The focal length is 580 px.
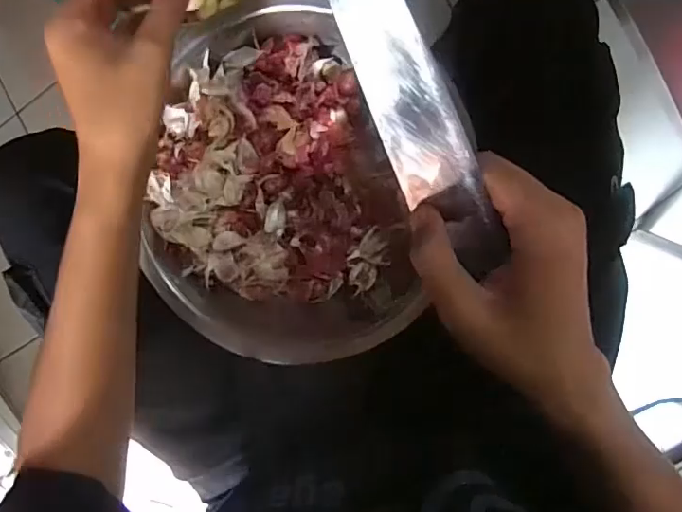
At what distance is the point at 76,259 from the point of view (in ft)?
1.055

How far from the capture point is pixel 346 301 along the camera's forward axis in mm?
529

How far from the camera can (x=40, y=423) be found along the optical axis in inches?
12.95

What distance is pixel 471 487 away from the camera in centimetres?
31.7

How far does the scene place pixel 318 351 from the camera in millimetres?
459

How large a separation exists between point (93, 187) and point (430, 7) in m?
0.617

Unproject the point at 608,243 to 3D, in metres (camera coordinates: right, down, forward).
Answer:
(0.230, -0.006, 0.462)

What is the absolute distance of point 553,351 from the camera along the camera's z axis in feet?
0.940

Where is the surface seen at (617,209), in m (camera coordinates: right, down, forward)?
(0.235, -0.035, 0.453)

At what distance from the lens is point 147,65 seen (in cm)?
29.1

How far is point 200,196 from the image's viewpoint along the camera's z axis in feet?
1.552

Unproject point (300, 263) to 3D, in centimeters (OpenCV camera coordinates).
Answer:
(-3.6, 0.6, 52.3)

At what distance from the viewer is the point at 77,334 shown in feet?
1.068
